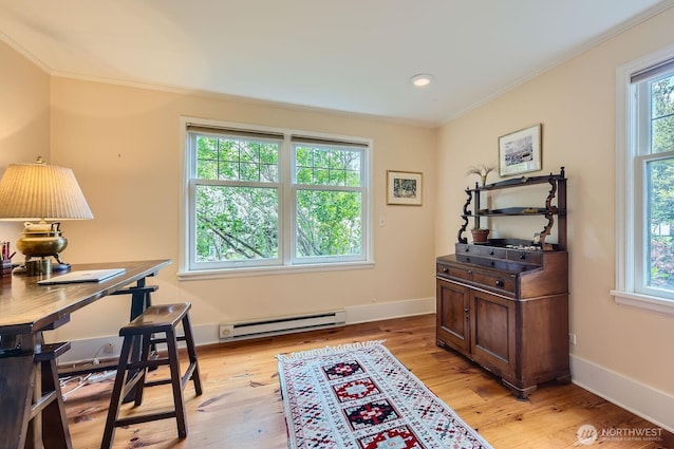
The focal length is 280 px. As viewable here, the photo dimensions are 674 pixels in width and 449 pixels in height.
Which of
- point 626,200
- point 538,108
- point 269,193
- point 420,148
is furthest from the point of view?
point 420,148

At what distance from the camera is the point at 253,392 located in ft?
6.37

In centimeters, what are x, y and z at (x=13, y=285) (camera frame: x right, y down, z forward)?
(-150, 28, 130)

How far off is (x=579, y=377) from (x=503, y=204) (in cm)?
144

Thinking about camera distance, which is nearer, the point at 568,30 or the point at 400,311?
the point at 568,30

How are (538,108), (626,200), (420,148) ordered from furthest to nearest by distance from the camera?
1. (420,148)
2. (538,108)
3. (626,200)

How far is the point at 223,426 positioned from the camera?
5.31 feet

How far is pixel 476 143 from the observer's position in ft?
9.70

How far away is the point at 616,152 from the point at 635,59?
56 cm

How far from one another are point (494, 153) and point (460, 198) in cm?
62

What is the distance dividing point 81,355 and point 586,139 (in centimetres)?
426

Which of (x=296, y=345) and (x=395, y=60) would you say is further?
(x=296, y=345)

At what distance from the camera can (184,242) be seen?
104 inches

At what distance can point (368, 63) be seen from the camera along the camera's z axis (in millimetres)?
2195

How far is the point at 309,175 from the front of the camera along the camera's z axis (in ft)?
10.3

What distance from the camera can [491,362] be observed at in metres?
2.07

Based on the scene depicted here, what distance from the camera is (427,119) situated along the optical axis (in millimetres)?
3408

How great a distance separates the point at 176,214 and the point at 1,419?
191 centimetres

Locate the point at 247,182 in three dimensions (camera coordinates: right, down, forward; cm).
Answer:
(-92, -43, 290)

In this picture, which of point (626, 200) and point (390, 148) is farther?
point (390, 148)

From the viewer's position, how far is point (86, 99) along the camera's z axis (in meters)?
2.38

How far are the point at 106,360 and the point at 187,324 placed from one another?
120 cm

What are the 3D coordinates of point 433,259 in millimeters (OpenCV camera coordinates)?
(1239, 450, 3611)
